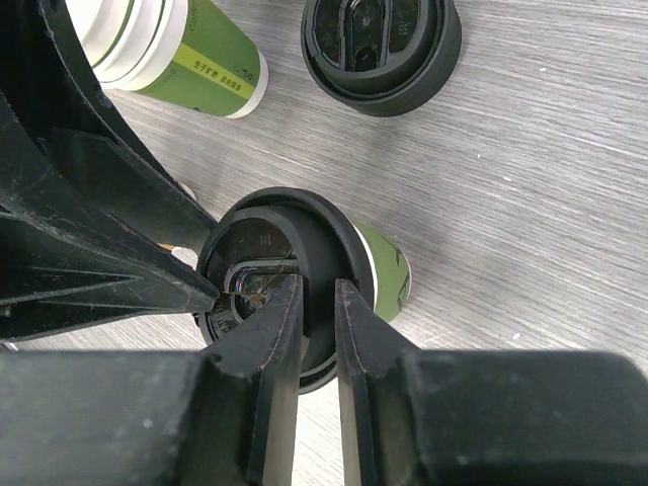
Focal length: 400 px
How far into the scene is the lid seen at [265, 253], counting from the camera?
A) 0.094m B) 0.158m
B) 0.158m
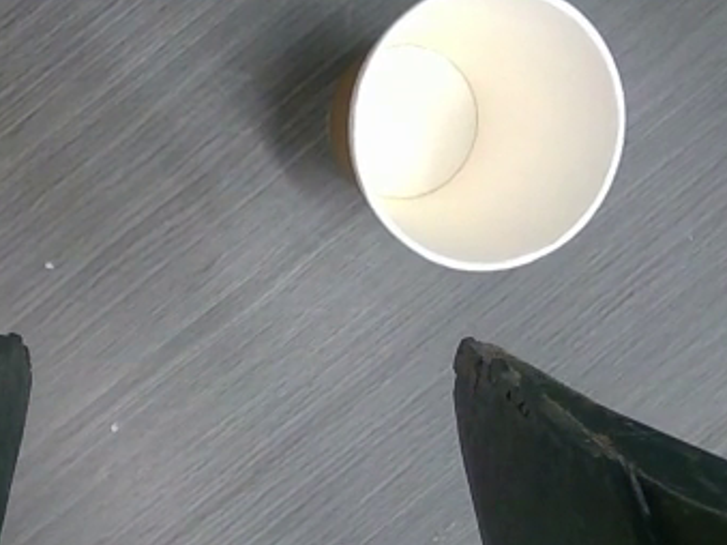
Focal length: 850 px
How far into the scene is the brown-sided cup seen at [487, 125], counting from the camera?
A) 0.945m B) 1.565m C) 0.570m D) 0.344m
D) 0.344m
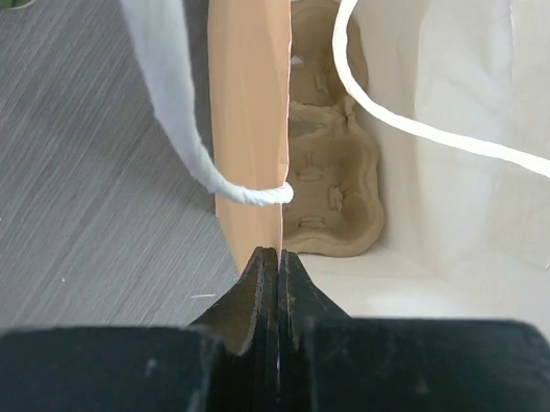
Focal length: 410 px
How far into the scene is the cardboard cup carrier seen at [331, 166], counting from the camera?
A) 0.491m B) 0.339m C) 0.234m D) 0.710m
B) 0.339m
